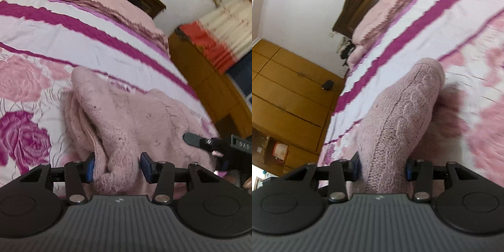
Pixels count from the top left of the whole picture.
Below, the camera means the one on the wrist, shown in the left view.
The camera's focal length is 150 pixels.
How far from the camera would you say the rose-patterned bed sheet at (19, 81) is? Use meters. The camera is 0.184m from the rose-patterned bed sheet at (19, 81).
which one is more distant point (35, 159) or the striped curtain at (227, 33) The striped curtain at (227, 33) is further.
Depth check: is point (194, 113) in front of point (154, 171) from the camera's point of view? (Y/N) N
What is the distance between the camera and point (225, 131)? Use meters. About 1.305m from the camera.
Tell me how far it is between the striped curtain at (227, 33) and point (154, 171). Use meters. Straight line: 2.506m.
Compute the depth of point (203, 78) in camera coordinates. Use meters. It's roughly 1.605m from the lens.
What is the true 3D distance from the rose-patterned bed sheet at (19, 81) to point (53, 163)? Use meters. Looks like 0.148m.
